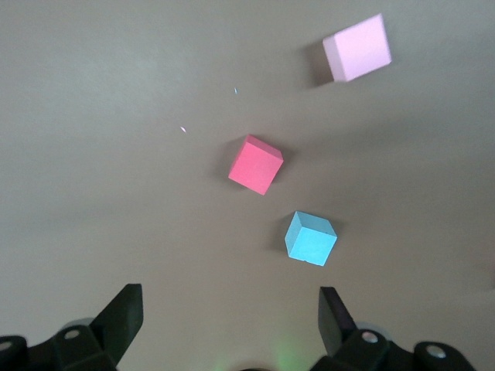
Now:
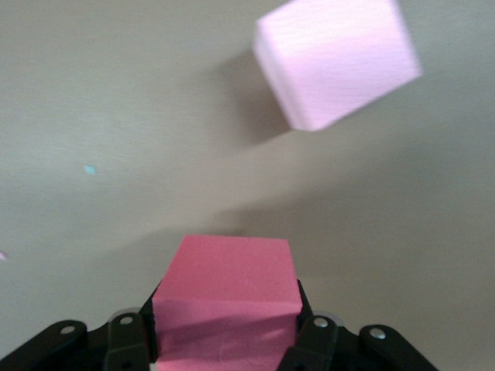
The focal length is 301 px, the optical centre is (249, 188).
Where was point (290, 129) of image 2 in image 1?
[333, 80]
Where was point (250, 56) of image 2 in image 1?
[319, 43]
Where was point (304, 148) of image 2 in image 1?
[338, 91]
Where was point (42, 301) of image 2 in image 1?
[200, 156]
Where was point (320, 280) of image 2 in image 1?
[336, 159]
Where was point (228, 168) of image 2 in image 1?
[301, 97]
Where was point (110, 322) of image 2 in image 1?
on the gripper
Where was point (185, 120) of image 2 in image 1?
[284, 71]
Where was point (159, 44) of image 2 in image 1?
[279, 33]
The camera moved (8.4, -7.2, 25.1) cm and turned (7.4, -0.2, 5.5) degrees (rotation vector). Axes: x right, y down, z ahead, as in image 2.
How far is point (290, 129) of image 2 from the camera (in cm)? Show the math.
Match in image 1: (333, 80)
Lens distortion: small
Corrected for the turn = (333, 80) rotated by (-7.4, 0.2, -5.5) degrees = (322, 115)
Disparity in x = 322 - 290 = 32 px
Pixels from centre = 322 - 249 = 73 px
Depth = (focal length * move right - pixels from centre * move ahead) / disparity = (301 * 8.4 - 73 * 25.1) / 32 = (2528.4 - 1832.3) / 32 = 696.1 / 32 = 21.8 cm
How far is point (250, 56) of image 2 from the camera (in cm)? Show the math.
Match in image 1: (319, 43)
Lens distortion: small
Corrected for the turn = (319, 43) rotated by (-7.4, 0.2, -5.5) degrees = (305, 83)
Disparity in x = 305 - 250 = 55 px
Pixels from centre = 305 - 249 = 56 px
Depth = (focal length * move right - pixels from centre * move ahead) / disparity = (301 * 8.4 - 56 * 25.1) / 55 = (2528.4 - 1405.6) / 55 = 1122.8 / 55 = 20.4 cm
